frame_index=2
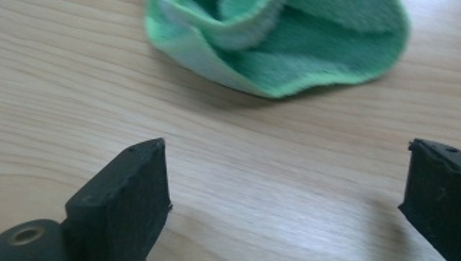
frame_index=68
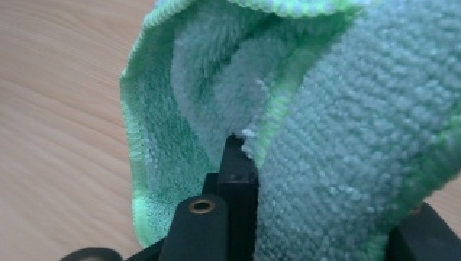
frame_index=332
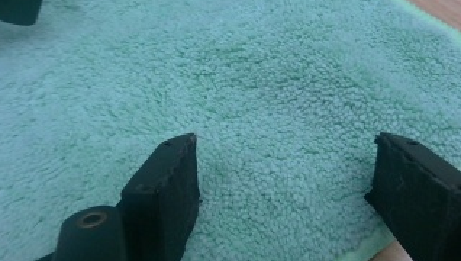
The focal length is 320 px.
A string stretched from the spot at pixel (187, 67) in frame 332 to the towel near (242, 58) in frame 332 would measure 0.022 metres.
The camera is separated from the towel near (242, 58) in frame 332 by 0.127 metres.
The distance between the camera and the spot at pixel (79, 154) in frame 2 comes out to 0.133 metres.
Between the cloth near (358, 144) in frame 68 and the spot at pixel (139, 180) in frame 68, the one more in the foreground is the cloth near (358, 144) in frame 68.
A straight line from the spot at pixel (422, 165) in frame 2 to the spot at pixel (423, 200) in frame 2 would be 0.009 metres long.
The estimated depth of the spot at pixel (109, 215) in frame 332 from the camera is 0.065 metres.
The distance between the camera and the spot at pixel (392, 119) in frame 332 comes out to 0.100 metres.
